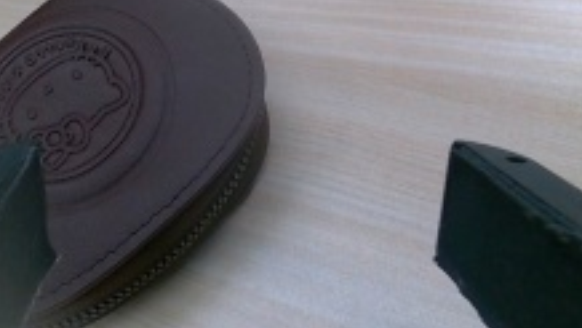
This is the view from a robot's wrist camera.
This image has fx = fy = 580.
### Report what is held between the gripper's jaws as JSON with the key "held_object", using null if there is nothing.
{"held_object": null}

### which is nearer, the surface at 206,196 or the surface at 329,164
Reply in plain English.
The surface at 206,196 is nearer the lens.

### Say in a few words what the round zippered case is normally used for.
Holding and protecting small items

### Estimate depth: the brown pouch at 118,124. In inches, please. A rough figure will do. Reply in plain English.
Approximately 6 inches.

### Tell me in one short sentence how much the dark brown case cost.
The photo doesn't show what the case cost, so I can't tell.

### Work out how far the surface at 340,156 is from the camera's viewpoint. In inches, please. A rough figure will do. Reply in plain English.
Its depth is about 7 inches.

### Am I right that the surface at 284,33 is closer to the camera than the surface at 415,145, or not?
no

